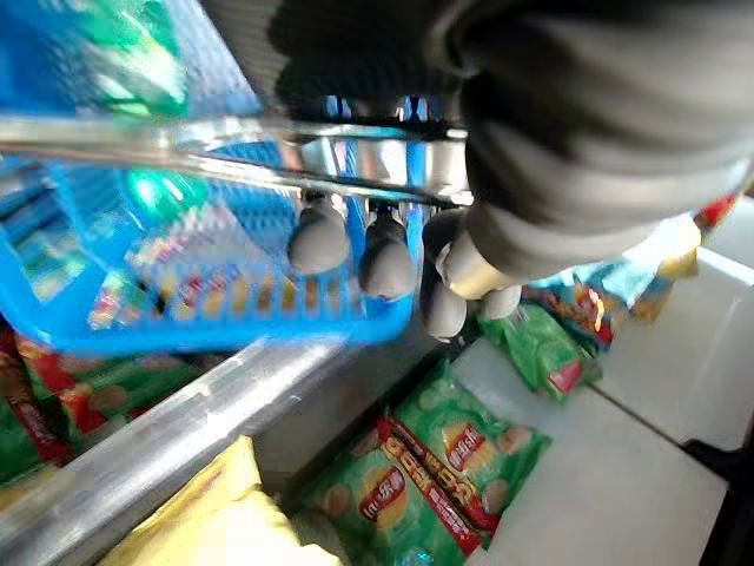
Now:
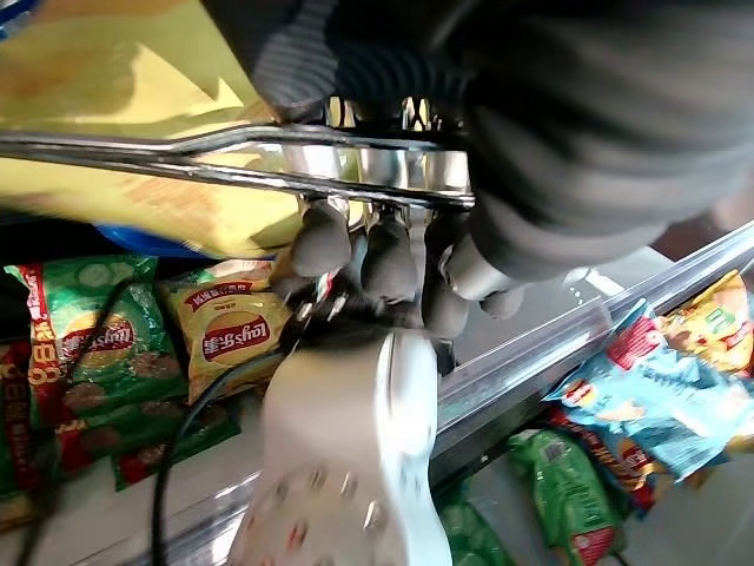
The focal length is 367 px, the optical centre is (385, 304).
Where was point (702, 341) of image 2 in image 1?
hidden
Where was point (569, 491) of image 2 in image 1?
[539, 343]
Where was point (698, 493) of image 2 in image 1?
[653, 326]
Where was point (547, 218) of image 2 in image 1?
on the gripper
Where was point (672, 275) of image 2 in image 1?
hidden
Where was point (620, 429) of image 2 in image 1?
[573, 281]
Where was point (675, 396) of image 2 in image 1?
hidden
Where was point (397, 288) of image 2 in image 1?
moved
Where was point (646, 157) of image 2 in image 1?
on the gripper
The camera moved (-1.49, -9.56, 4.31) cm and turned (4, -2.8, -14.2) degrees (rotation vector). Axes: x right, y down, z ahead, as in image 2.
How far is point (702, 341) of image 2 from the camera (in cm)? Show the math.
Same point in image 1: hidden, so can't triangulate
Depth ≈ 53.7 cm
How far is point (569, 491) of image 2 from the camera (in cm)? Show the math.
Same point in image 1: (539, 343)
Lens distortion: small
Corrected for the turn = (539, 343) rotated by (-4, 2.8, 14.2) degrees = (545, 410)
Shift in y = 410 - 491 = -81 px
Pixels from centre = 410 - 304 = 106 px
Depth = (focal length × move down - pixels from centre × move ahead) / shift = (367 × (-9.56) - 106 × 4.31) / (-81) = (-3508.52 - 456.86) / (-81) = -3965.38 / (-81) = 49.0 cm
